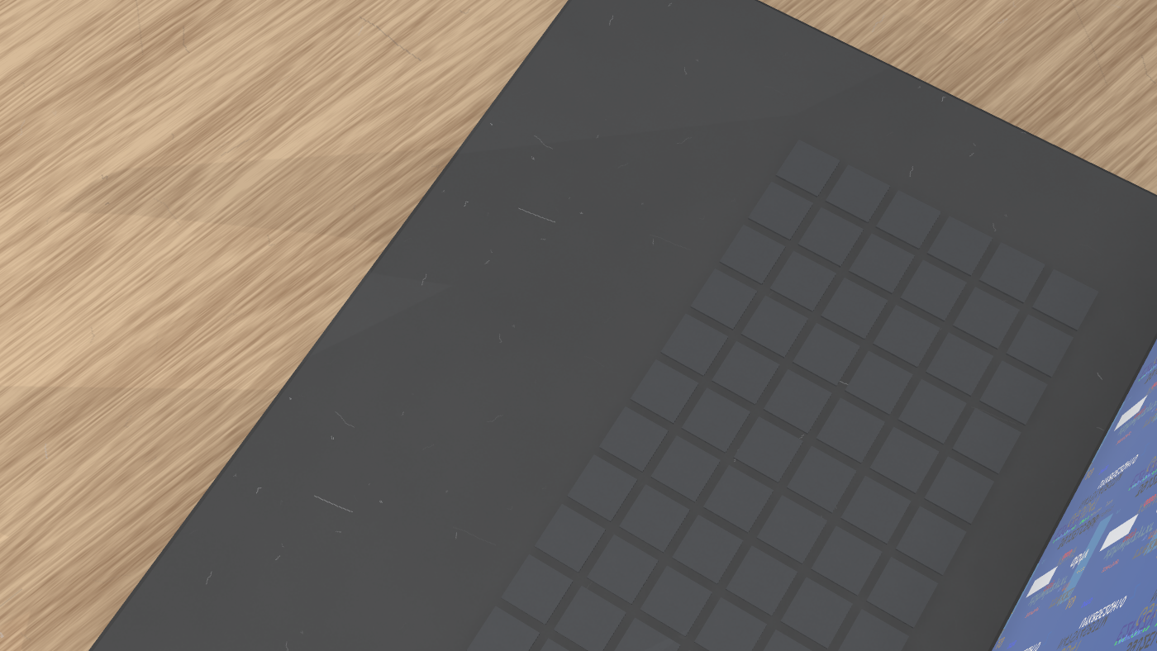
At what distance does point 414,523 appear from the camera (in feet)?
1.727

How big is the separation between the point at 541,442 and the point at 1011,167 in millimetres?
185

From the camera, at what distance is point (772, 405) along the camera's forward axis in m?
0.538

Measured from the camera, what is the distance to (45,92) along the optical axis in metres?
0.609

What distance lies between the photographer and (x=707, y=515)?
20.65 inches

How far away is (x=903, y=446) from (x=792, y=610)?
0.064m

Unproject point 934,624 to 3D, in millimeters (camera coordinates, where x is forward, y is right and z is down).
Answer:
(509, 107, 90)

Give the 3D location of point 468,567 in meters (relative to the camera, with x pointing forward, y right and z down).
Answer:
(0.520, -0.034, 0.074)

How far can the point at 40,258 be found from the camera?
58.1cm

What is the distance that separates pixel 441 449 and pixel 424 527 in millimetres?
26

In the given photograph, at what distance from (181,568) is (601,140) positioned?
0.199 m

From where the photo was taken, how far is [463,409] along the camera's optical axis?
1.776 ft

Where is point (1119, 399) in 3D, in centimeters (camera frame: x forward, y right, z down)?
(53.6, 17.1, 2.3)

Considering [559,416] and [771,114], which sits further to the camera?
[771,114]

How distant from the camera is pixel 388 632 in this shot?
513mm

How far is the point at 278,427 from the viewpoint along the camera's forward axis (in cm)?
54.1

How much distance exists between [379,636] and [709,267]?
0.161 m

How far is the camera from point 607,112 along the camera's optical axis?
0.584 meters

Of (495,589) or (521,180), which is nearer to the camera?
(495,589)

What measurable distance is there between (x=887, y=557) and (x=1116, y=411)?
0.088m
